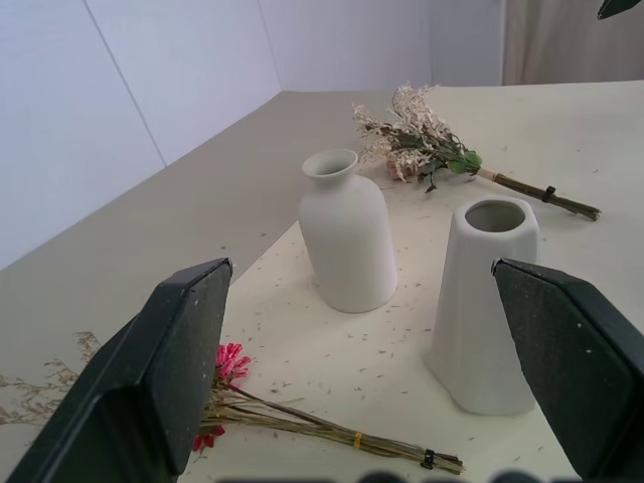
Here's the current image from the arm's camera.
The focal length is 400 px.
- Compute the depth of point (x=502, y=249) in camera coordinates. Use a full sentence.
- The depth of point (x=502, y=249) is 7.9 inches.
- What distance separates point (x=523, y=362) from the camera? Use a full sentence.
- From the viewpoint of this photo, point (x=523, y=362) is 3.6 inches away.
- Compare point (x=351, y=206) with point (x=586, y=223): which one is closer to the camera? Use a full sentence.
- Of point (x=351, y=206) and point (x=586, y=223), nearest the camera position is point (x=351, y=206).
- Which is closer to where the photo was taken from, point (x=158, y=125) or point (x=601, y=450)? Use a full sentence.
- Comparing how far point (x=158, y=125) and point (x=601, y=450) are from the camera, the nearer is point (x=601, y=450).
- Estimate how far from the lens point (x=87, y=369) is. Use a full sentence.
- The depth at point (x=87, y=369) is 2.4 inches.
